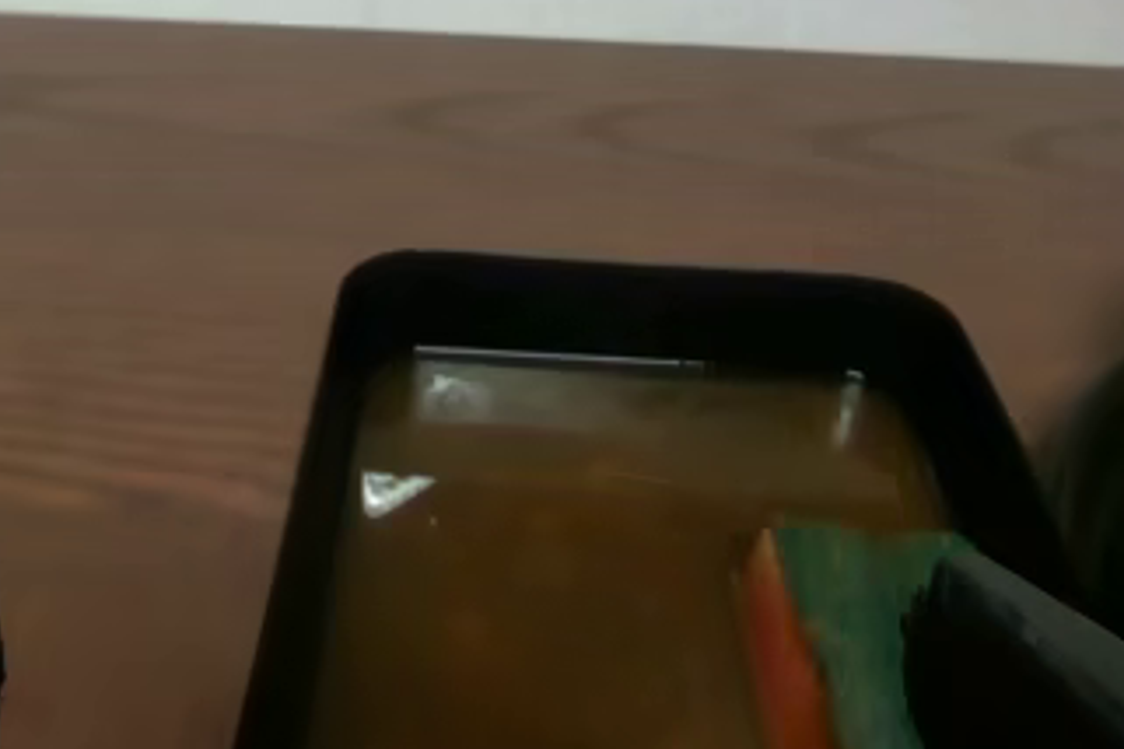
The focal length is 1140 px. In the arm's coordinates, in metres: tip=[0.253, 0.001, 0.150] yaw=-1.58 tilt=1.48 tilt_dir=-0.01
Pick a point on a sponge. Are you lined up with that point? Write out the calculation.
Sponge: pixel (838, 663)
Spot straight below the gripper: below the picture
Offset right in the picture ≈ 0.089 m
Offset up in the picture ≈ 0.096 m
Picture right, in the arm's axes = (cos(yaw), sin(yaw)) = (cos(-1.58), sin(-1.58)) = (-0.009, -1.000)
Picture up, in the arm's axes = (-sin(yaw), cos(yaw)) = (1.000, -0.009)
Move = offset right × picture right + offset up × picture up = 0.089 × (-0.009, -1.000) + 0.096 × (1.000, -0.009) = (0.095, -0.090) m
Goal = tip + move = (0.253, 0.001) + (0.095, -0.090) = (0.348, -0.089) m
Distance to move = √(0.095² + (-0.090)²) = 0.131 m
Lined up (within 0.02 m)? 0.131 ≥ 0.02, so no
